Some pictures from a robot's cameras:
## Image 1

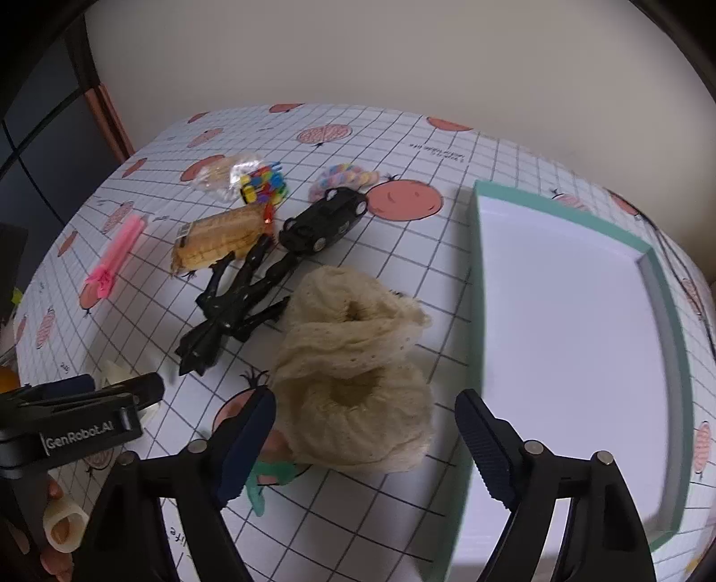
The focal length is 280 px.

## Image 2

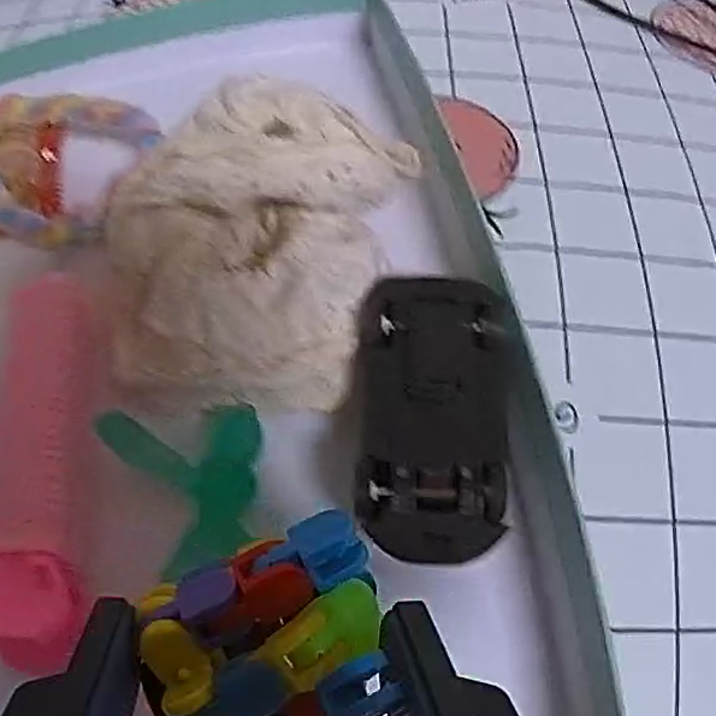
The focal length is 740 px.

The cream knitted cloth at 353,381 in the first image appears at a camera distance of 123 mm.
